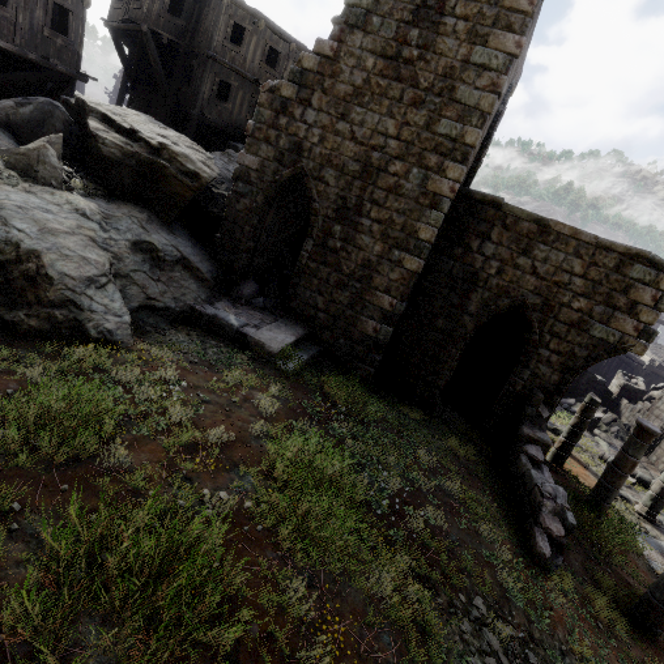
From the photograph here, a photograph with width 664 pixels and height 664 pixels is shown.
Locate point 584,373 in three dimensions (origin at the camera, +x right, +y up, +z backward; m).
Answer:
(15.75, -2.50, -26.40)

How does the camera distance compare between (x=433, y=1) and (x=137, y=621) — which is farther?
(x=433, y=1)

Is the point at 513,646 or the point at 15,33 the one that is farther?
the point at 15,33

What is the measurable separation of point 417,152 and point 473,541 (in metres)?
8.73

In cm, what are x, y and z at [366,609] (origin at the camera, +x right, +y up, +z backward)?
(41, -329, -515)

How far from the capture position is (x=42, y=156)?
31.5 ft

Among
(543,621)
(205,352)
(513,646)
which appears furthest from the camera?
(205,352)

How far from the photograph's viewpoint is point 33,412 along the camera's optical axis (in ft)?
16.1

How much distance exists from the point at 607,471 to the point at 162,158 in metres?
15.0

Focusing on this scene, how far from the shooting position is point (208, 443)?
6.25m

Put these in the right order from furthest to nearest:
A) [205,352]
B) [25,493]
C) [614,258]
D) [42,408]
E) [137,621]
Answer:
1. [614,258]
2. [205,352]
3. [42,408]
4. [25,493]
5. [137,621]

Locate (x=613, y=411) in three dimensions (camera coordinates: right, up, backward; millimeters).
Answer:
(17373, -4812, -26277)

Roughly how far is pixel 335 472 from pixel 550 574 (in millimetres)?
4981

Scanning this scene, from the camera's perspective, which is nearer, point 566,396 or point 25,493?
point 25,493

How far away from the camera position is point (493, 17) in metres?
9.29

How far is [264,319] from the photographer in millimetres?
11624

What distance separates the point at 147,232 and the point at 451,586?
975 cm

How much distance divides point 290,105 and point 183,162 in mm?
3285

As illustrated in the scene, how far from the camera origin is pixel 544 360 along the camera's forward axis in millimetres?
11585

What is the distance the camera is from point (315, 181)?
37.1 ft

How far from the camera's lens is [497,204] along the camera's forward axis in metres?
11.1

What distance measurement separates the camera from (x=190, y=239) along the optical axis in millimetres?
12248

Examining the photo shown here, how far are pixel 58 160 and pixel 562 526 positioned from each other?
1412cm
